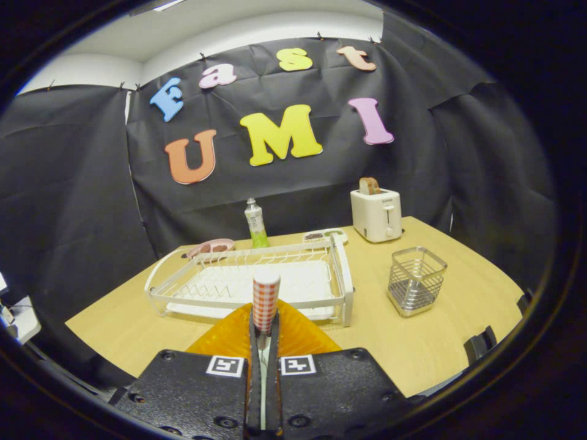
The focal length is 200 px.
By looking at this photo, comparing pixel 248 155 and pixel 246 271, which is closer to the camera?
pixel 246 271

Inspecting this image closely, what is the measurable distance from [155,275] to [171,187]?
1.988 feet

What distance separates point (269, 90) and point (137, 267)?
1.333m

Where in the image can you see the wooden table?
(419,348)

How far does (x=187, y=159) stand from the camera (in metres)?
0.899

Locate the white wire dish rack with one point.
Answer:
[241,284]

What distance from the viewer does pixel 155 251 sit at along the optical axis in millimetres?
979

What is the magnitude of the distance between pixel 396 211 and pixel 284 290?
43.1cm

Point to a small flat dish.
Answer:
[324, 235]

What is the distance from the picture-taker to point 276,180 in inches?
35.78

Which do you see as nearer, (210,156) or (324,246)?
(324,246)

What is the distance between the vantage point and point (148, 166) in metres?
0.874

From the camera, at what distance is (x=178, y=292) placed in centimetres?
40.2

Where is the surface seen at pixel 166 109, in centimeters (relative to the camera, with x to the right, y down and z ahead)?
(-72.2, -78.1, 80.8)

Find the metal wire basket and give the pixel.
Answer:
(414, 280)

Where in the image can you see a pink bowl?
(212, 244)

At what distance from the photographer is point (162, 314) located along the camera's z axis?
323 mm

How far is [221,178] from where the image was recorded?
0.919m

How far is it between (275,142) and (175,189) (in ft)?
2.003

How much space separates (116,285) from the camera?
0.644 meters

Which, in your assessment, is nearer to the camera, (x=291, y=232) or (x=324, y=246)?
(x=324, y=246)

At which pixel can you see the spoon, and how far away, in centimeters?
(265,298), 9.4 centimeters

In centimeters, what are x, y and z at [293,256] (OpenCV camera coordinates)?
(0.3, 13.0, 59.8)
